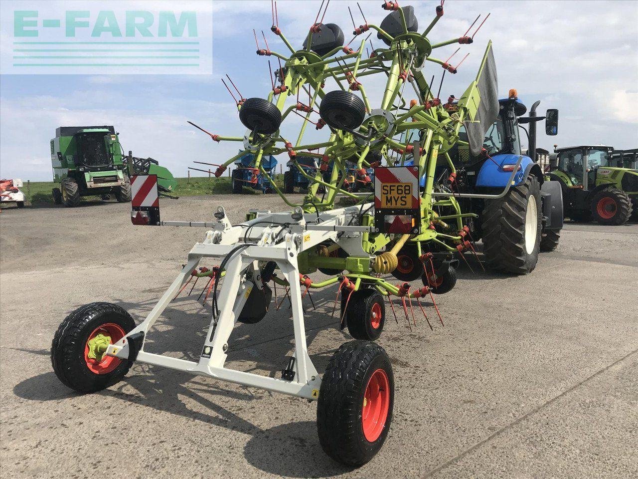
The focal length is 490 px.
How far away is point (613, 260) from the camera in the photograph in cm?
802

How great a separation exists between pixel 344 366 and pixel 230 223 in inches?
61.2

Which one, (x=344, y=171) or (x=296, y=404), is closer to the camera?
(x=296, y=404)

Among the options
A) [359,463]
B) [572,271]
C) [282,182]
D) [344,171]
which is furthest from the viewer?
[282,182]

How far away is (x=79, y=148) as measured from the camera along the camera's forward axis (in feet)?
61.8

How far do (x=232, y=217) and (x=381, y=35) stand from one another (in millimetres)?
8513

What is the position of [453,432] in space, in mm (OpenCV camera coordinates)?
(755, 1078, 2730)

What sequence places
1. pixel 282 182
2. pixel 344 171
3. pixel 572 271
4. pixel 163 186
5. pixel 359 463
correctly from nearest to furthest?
1. pixel 359 463
2. pixel 344 171
3. pixel 572 271
4. pixel 163 186
5. pixel 282 182

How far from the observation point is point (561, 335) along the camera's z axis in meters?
4.32

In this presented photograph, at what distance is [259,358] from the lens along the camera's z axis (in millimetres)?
3920

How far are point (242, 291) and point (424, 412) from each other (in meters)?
1.37

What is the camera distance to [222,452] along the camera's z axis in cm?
258

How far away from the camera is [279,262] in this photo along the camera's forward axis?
9.82 feet

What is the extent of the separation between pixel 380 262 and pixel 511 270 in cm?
350

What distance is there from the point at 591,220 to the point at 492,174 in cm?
1115

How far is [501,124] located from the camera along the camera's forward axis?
7.36 m

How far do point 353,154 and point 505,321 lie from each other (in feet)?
7.23

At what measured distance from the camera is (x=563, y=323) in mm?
4660

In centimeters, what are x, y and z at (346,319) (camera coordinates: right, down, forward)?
(21, 62, 380)

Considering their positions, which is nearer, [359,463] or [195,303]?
[359,463]

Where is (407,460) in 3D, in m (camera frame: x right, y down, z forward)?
(0.45, 1.13, 2.49)

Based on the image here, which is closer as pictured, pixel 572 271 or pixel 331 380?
pixel 331 380

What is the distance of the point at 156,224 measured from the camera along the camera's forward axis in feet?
12.6
